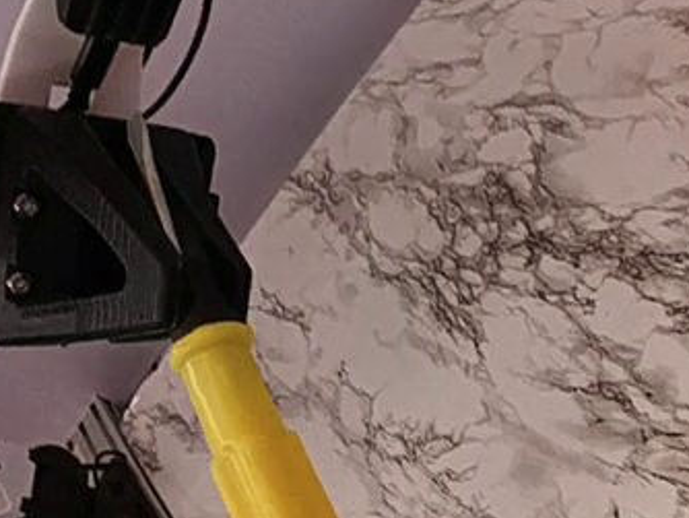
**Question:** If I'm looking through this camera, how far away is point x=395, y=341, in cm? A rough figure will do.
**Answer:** 58 centimeters

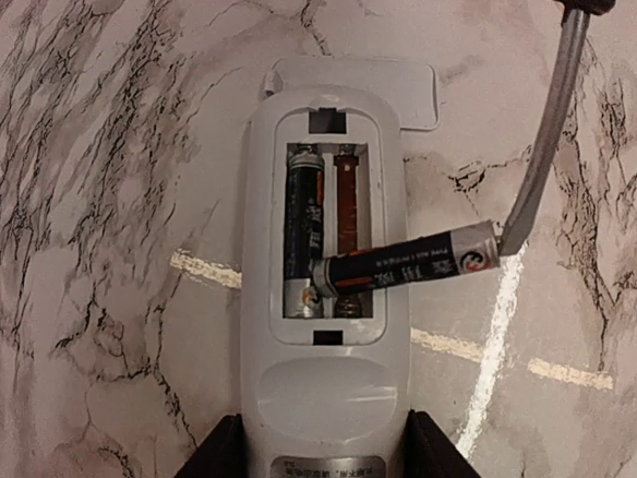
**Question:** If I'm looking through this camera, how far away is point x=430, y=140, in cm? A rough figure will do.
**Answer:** 12 centimeters

